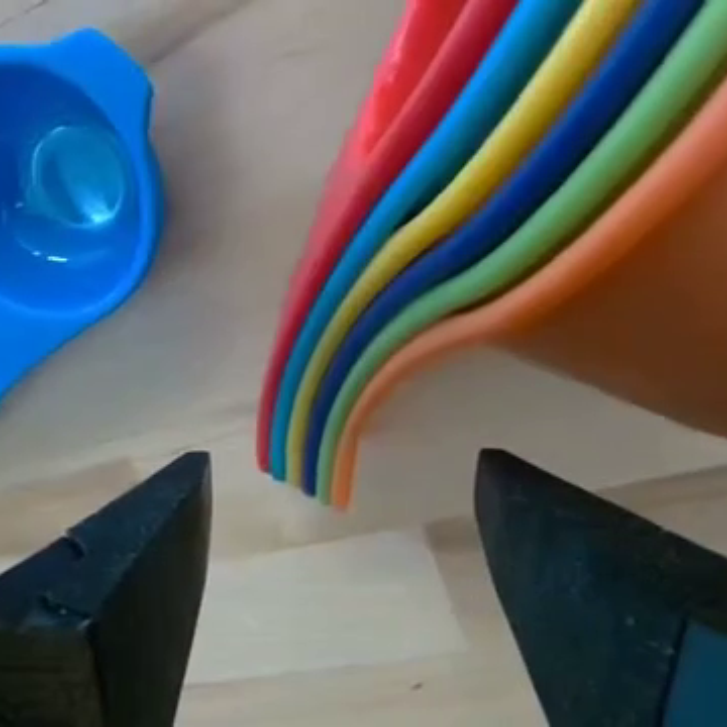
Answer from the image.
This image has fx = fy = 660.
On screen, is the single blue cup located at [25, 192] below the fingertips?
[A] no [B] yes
A
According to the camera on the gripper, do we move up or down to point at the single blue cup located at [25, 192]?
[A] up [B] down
A
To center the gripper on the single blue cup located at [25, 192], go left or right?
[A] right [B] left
B
